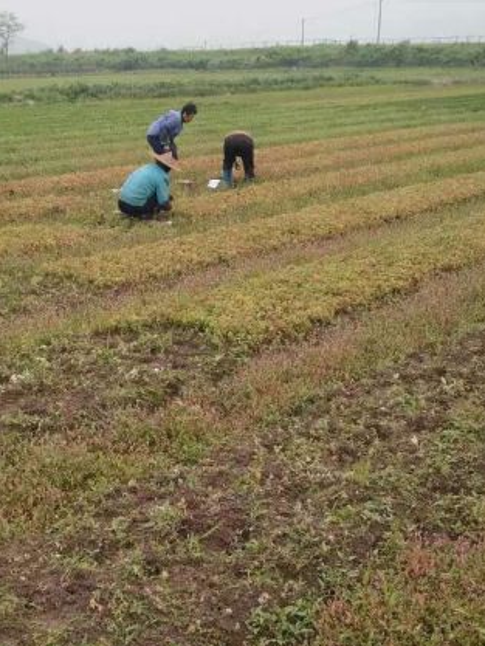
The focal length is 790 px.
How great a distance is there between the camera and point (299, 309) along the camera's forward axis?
9.66 metres

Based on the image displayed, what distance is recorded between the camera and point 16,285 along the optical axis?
10677 millimetres

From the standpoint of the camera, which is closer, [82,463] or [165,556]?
[165,556]

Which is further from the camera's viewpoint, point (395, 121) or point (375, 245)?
point (395, 121)

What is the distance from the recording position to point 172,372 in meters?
7.92

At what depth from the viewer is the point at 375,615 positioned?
14.6 feet

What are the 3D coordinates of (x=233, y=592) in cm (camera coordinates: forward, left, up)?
(463, 5, -163)

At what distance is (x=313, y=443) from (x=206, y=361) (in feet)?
6.78

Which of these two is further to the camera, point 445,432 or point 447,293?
point 447,293

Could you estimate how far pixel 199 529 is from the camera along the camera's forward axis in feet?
17.4

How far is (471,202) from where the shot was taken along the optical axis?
646 inches

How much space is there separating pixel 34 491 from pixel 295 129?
24887mm

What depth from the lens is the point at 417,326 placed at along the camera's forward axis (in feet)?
30.7

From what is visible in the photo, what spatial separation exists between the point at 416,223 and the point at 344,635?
1111 cm

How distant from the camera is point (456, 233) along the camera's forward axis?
13302 mm

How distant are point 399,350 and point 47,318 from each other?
4103 millimetres

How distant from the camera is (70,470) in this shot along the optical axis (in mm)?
5927

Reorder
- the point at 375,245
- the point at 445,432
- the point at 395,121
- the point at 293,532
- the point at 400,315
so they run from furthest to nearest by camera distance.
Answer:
the point at 395,121
the point at 375,245
the point at 400,315
the point at 445,432
the point at 293,532

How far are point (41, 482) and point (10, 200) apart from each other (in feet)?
37.9

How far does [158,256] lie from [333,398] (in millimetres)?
5304

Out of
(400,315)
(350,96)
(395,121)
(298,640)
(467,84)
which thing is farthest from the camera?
(467,84)

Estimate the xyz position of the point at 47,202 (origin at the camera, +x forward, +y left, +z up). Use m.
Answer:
(15.85, 3.93, 2.41)

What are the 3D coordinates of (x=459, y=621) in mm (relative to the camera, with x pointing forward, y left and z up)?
(4446, -1234, -1704)
